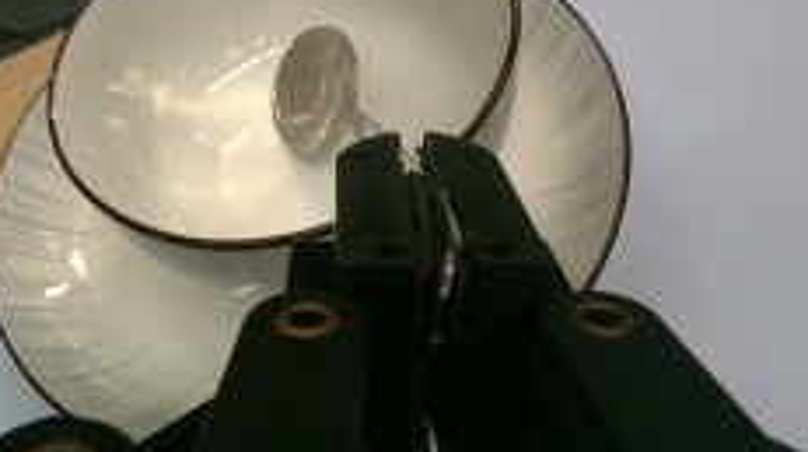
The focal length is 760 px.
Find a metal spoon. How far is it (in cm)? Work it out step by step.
Position in the image: (316, 82)
Endpoints: (273, 106), (357, 82)
Size in the image = sqrt((357 - 273)^2 + (106 - 82)^2) = 87 px
Actual size: about 2.5 cm
Depth = focal length * actual size / size in the image = 760 * 2.5 / 87 = 21.8 cm
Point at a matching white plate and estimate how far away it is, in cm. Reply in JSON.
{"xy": [106, 317], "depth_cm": 21.3}
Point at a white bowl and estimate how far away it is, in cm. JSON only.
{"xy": [176, 106], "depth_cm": 21.5}
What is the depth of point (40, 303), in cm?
20.9
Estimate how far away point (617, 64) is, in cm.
24.3
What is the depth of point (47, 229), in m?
0.23
